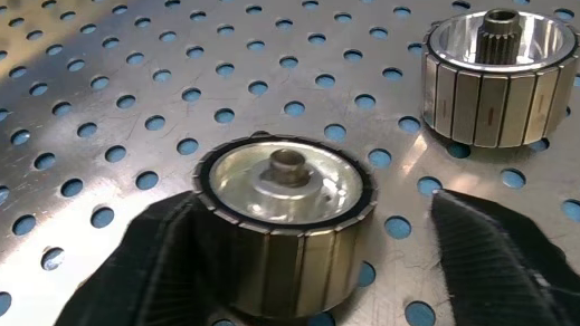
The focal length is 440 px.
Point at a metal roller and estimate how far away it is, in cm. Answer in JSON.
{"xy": [286, 202], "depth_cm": 8.6}
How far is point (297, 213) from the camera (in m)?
0.084
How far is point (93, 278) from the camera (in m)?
0.071
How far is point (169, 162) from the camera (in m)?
0.124
